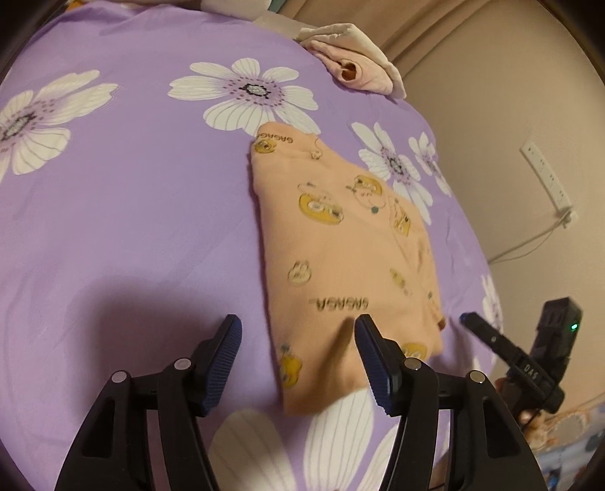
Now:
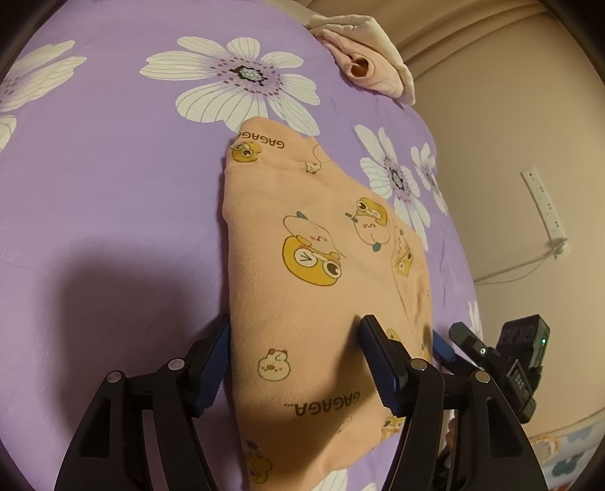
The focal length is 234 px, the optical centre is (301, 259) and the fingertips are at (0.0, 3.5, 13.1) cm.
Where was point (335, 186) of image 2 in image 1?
[335, 167]
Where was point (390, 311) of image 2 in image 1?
[390, 259]
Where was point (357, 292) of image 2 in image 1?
[357, 236]
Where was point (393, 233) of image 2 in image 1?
[388, 201]
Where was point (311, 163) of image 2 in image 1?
[314, 152]
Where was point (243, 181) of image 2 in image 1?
[266, 165]
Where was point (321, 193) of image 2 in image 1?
[324, 173]
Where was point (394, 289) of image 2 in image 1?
[395, 243]
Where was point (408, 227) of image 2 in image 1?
[406, 201]
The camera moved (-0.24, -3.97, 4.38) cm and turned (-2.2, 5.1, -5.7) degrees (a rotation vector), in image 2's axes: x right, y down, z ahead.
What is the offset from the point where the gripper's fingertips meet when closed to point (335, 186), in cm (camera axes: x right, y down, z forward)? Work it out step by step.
Match in image 1: (335, 167)
Lens distortion: too large to triangulate
Depth by eye ≈ 17.3 cm
Right of the camera ≈ 2.6 cm
Down from the camera ≈ -5.7 cm
Offset = (right, down, depth) − fingertips = (2.6, -5.7, 17.3) − (0.0, 3.5, 13.1) = (2.6, -9.2, 4.2) cm
Between the fingers? no
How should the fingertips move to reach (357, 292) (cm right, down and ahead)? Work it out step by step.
Match in image 1: (357, 236)
Lens distortion: small
Without the rotation = (357, 236) rotated by (2.2, -5.1, 5.7) degrees = (338, 232)
Disparity in y = 232 − 292 = -60 px
Pixels from centre = 232 − 259 = -27 px
Depth = (focal length × move down − pixels from centre × move ahead) / disparity = (234 × (-3.97) − (-27) × 4.38) / (-60) = (-928.98 − (-118.26)) / (-60) = -810.72 / (-60) = 13.5 cm
Right of the camera = (x − centre x) × depth / focal length = (357 − 301) × 13.5 / 234 = 3.2 cm
Down from the camera = (y − centre y) × depth / focal length = (292 − 259) × 13.5 / 234 = 1.9 cm
Offset = (right, down, depth) − fingertips = (3.2, 1.9, 13.5) − (0.0, 3.5, 13.1) = (3.2, -1.6, 0.4) cm
Between the fingers? maybe
